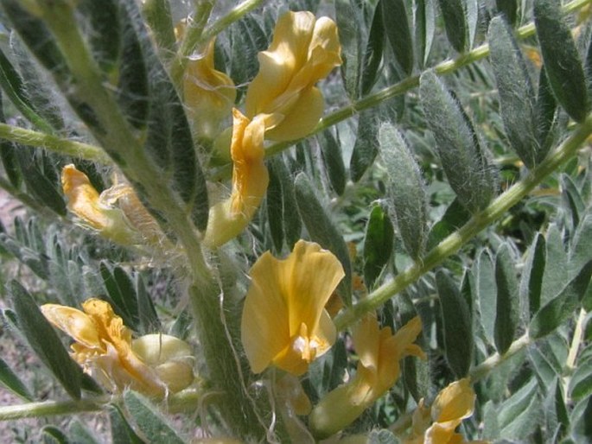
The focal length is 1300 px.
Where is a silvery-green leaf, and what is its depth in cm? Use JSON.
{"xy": [404, 189], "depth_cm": 19.5}
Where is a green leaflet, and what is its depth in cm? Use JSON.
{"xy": [514, 92], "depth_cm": 19.4}
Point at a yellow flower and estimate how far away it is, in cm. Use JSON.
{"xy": [122, 351], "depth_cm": 19.0}
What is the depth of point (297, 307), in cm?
18.4
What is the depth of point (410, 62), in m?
0.226
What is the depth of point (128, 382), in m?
0.191
